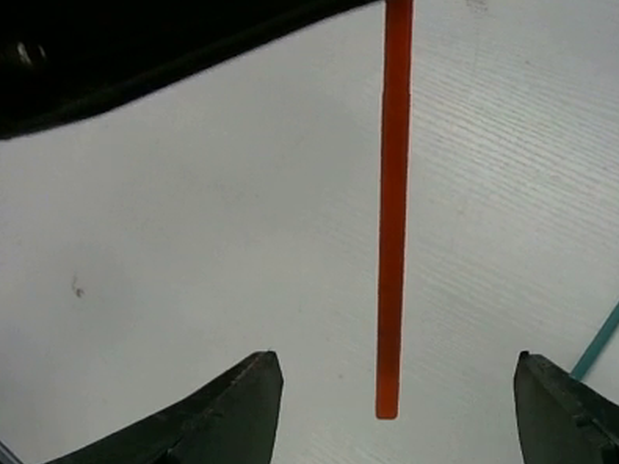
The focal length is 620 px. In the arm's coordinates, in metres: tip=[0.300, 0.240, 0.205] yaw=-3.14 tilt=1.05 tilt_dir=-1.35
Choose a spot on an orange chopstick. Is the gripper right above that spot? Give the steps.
Orange chopstick: pixel (397, 7)
Spot straight below the gripper: (535, 372)
Offset right in the image ~ 0.020 m (measured parallel to the ground, though from here the point appears left of the landing spot)
Offset up in the image ~ 0.060 m
Image right, in the arm's axes = (cos(yaw), sin(yaw)) = (cos(-3.14), sin(-3.14)) = (-1.000, -0.002)
Image up, in the arm's axes = (-sin(yaw), cos(yaw)) = (0.002, -1.000)
Move = offset right * image right + offset up * image up = 0.020 * (-1.000, -0.002) + 0.060 * (0.002, -1.000) = (-0.020, -0.060) m
Target = tip + move = (0.300, 0.240) + (-0.020, -0.060) = (0.280, 0.180) m
Length of the move = sqrt((-0.020)**2 + (-0.060)**2) = 0.063 m
Lined up (within 0.02 m)? 0.063 >= 0.02, so no
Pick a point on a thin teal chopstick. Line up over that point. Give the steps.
Thin teal chopstick: pixel (585, 364)
Spot straight below the gripper: (535, 372)
Offset right in the image ~ 0.027 m
Offset up in the image ~ 0.004 m
Image right, in the arm's axes = (cos(yaw), sin(yaw)) = (cos(-3.14), sin(-3.14)) = (-1.000, -0.002)
Image up, in the arm's axes = (-sin(yaw), cos(yaw)) = (0.002, -1.000)
Move = offset right * image right + offset up * image up = 0.027 * (-1.000, -0.002) + 0.004 * (0.002, -1.000) = (-0.027, -0.004) m
Target = tip + move = (0.300, 0.240) + (-0.027, -0.004) = (0.273, 0.236) m
Length of the move = sqrt((-0.027)**2 + (-0.004)**2) = 0.027 m
Already lined up (within 0.02 m)? 0.027 >= 0.02, so no
